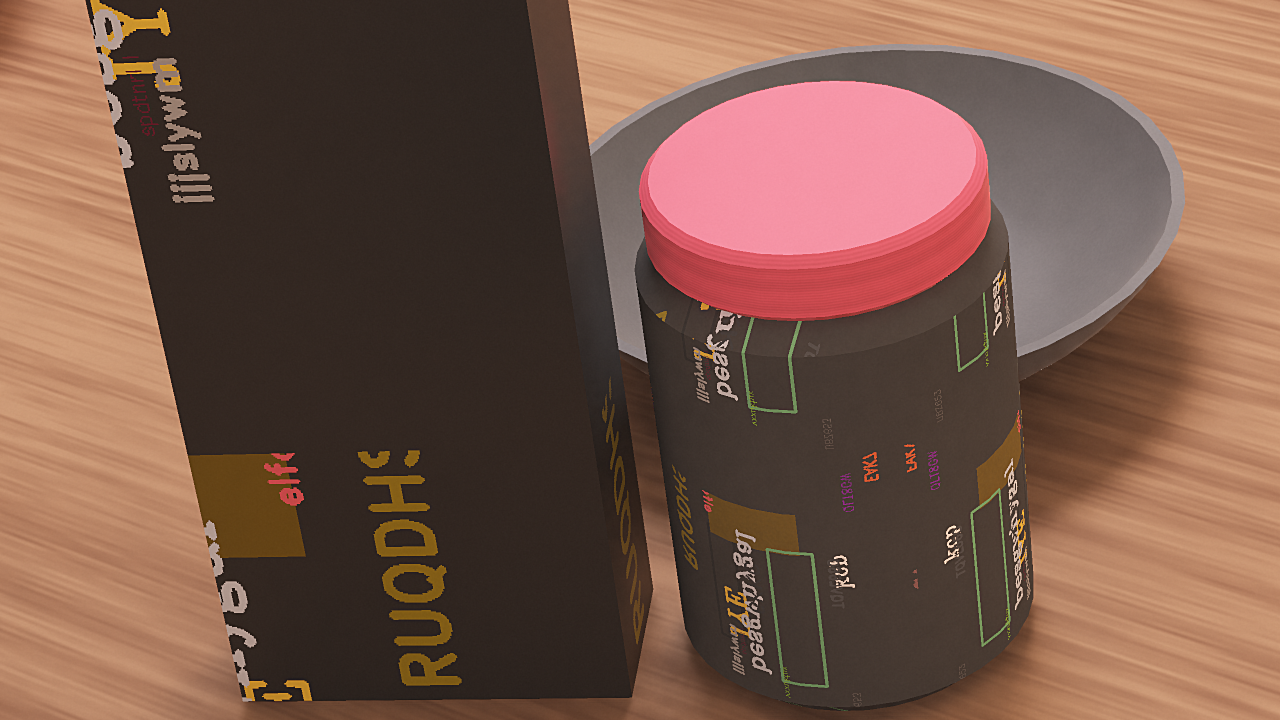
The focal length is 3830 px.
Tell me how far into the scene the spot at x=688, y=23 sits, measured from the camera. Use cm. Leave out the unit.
102.7
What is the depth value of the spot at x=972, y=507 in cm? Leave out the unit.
75.7
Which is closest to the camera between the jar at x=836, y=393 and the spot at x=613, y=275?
jar at x=836, y=393
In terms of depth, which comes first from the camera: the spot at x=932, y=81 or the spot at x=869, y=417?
spot at x=869, y=417
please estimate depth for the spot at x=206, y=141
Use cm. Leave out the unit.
72.7
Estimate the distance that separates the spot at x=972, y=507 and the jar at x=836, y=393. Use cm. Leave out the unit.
4.5
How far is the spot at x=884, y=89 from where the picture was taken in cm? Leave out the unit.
76.5
